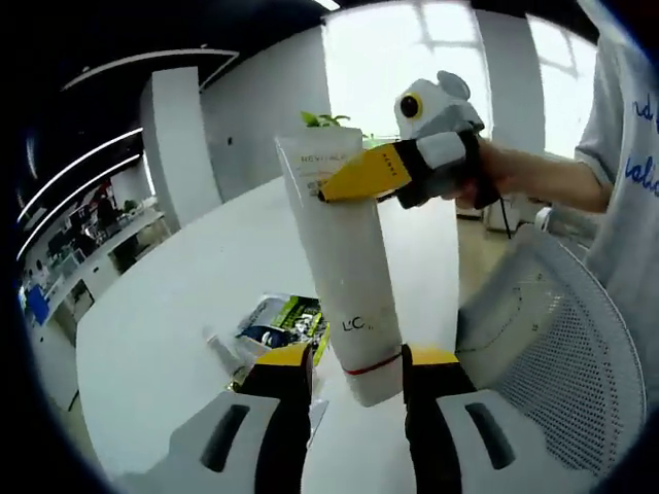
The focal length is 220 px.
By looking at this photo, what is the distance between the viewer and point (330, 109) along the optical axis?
2013 mm

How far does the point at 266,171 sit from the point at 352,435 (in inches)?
118.48

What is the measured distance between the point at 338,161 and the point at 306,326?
25.2 centimetres

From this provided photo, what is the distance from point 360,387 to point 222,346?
9.05 inches

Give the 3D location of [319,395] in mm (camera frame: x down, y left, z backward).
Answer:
(167, 36, -214)

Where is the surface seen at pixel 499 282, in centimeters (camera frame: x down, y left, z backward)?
(3.7, -18.9, -22.7)

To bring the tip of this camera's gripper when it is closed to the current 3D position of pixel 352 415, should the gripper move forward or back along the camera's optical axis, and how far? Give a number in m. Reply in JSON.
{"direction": "forward", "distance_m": 0.066}

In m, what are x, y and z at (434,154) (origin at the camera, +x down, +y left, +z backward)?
(-0.060, -0.051, -0.116)

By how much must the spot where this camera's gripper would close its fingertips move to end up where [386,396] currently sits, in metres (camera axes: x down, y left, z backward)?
(0.049, -0.028, -0.002)

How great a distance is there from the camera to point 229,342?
288 mm

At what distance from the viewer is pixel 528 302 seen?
0.173 meters

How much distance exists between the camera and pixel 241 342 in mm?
258

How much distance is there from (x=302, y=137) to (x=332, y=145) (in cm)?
1.9

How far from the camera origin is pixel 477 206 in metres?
0.183

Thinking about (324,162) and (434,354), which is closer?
(434,354)

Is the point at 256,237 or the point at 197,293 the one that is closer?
the point at 197,293

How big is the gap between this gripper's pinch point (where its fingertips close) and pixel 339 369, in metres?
0.153

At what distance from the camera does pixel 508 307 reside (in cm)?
20.5

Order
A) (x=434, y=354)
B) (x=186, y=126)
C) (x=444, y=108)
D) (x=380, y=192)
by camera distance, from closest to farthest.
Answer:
(x=434, y=354), (x=380, y=192), (x=444, y=108), (x=186, y=126)

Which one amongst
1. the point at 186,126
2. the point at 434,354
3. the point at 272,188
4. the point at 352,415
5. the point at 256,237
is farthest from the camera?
the point at 186,126

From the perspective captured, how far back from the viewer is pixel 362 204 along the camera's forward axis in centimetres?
11.9

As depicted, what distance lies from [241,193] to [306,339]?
324.5 cm

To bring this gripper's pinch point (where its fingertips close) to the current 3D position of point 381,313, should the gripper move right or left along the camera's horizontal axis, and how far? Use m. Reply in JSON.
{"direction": "right", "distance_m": 0.020}

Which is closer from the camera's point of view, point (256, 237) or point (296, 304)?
point (296, 304)

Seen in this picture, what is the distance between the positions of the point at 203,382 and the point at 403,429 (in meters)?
0.274

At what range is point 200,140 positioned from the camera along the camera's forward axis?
6.393 feet

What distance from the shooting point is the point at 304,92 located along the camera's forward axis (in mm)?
1948
